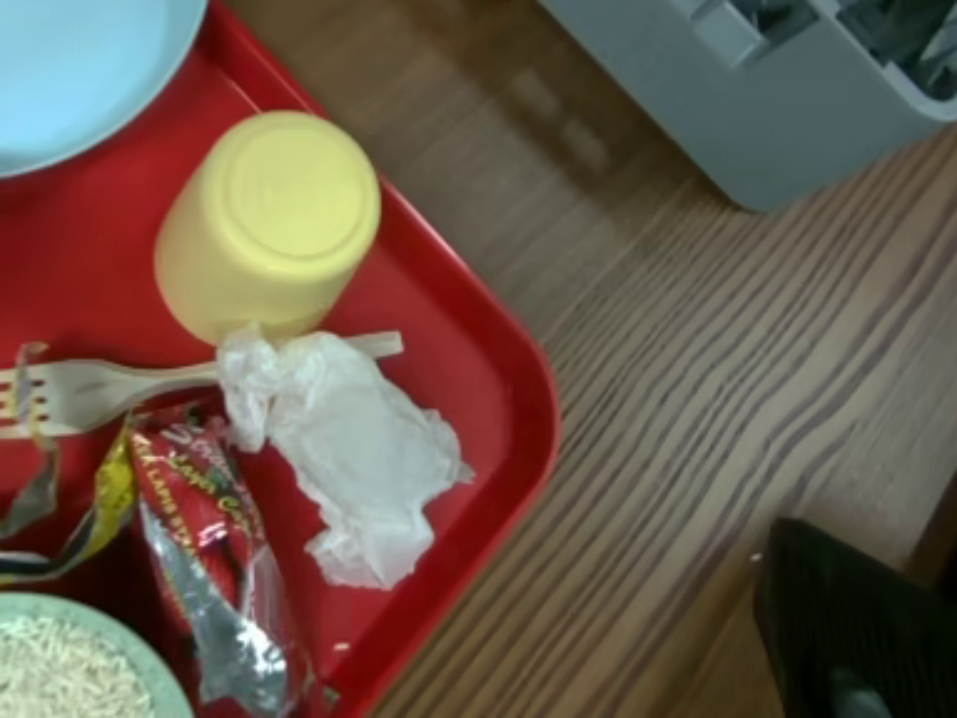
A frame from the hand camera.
Looking at the image, the red wrapper is positioned relative to the red tray @ (36,240) in this vertical direction: down.
Decreasing the gripper's distance from the yellow cup requires a lateral move to the left.
From the red wrapper, the jaws are off to the right as seen in the photo.
Horizontally in the image, the red tray @ (36,240) is, relative to the red wrapper, to the left.
Sliding the yellow cup over to the red wrapper would move it in the image in this vertical direction: down.
